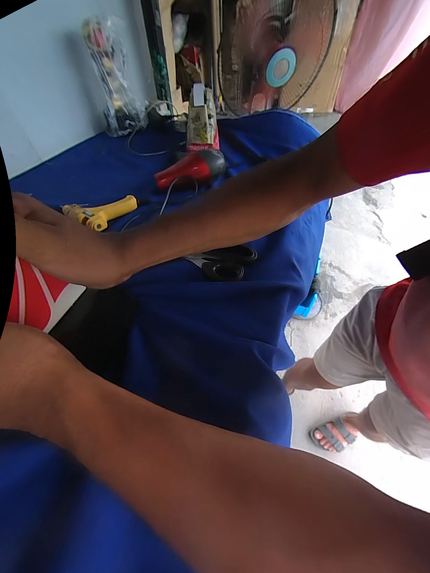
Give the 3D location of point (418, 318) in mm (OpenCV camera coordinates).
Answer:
(246, 38, 267)

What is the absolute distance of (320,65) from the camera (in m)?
0.775

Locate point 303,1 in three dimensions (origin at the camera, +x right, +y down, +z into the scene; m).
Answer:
(0.587, -1.893, 1.468)

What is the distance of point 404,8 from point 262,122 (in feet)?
6.215

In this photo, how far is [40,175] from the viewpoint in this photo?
1.712 ft

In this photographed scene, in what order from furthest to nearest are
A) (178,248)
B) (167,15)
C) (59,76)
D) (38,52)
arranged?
(167,15), (59,76), (38,52), (178,248)

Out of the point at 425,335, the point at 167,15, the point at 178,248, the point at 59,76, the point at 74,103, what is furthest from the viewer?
the point at 167,15

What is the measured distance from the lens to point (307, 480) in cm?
12.4

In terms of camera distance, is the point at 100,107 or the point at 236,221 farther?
the point at 100,107

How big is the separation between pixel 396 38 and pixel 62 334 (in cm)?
257.6

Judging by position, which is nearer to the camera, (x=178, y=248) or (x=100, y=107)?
(x=178, y=248)

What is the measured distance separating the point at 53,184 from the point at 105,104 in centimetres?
29.5

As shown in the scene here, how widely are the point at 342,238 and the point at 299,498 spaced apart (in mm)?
1838

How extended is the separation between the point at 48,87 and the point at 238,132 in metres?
0.481

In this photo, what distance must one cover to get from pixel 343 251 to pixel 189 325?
1.662m

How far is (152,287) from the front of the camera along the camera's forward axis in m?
0.300

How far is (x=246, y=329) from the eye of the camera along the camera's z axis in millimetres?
279

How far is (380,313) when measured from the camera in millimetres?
470

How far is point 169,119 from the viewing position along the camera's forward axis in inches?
27.10

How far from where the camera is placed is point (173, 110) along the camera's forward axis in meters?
0.711

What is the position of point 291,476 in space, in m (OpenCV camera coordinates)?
(0.043, 0.106, 0.123)

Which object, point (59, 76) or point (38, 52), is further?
point (59, 76)

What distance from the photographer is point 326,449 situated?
37.14 inches
